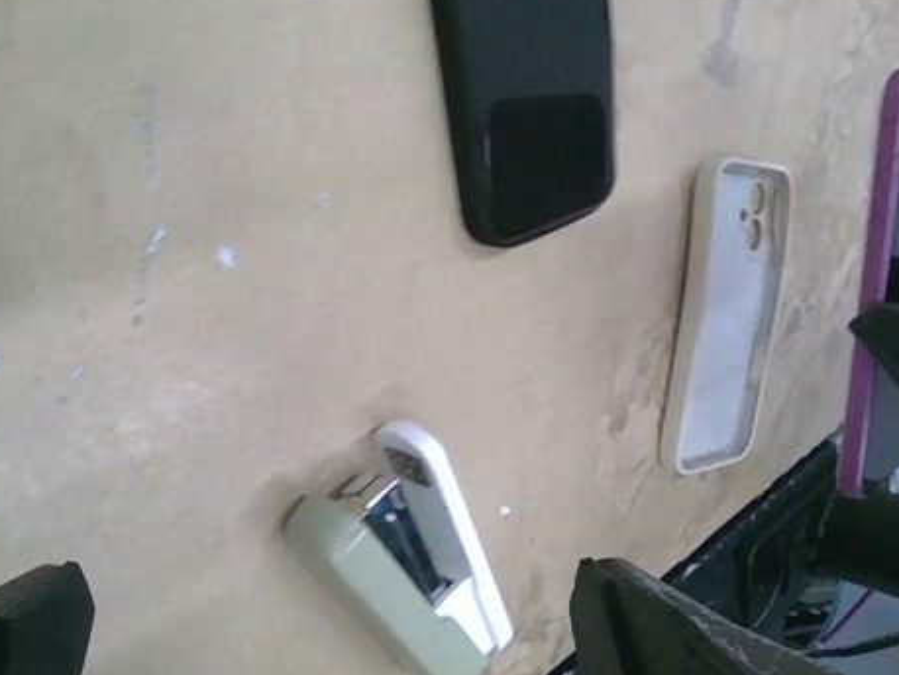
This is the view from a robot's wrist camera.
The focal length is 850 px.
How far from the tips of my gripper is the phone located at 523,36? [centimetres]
Approx. 21.2 cm.
